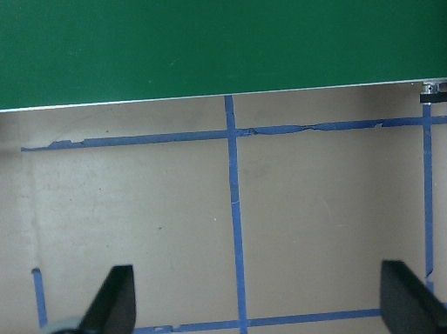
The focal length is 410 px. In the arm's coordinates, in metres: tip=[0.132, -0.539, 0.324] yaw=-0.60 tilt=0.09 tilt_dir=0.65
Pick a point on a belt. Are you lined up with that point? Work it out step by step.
Belt: at (206, 21)
Spot straight below the gripper: (228, 167)
Offset right in the picture ≈ -0.022 m
Offset up in the picture ≈ 0.156 m
Picture right, in the arm's axes = (cos(yaw), sin(yaw)) = (cos(-0.60), sin(-0.60)) = (0.825, -0.565)
Picture up, in the arm's axes = (-sin(yaw), cos(yaw)) = (0.565, 0.825)
Move = offset right × picture right + offset up × picture up = -0.022 × (0.825, -0.565) + 0.156 × (0.565, 0.825) = (0.070, 0.141) m
Goal = tip + move = (0.132, -0.539) + (0.070, 0.141) = (0.202, -0.398) m
Length of the move = √(0.070² + 0.141²) = 0.157 m
Lined up (within 0.02 m)? 0.157 ≥ 0.02, so no
